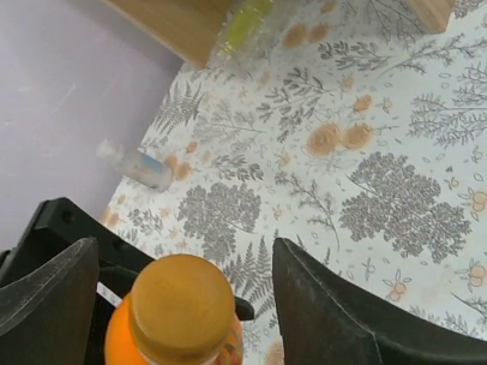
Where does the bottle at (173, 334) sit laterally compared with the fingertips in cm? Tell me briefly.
Around 0.4 cm to the left.

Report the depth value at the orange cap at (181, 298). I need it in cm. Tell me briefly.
17.3 cm from the camera.

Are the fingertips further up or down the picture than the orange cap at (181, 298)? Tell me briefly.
In the picture, the fingertips appear further up.

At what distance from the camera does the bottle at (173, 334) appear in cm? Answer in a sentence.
It's roughly 16.8 cm from the lens.

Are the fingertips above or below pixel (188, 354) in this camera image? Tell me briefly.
The fingertips appear above pixel (188, 354) in the camera image.

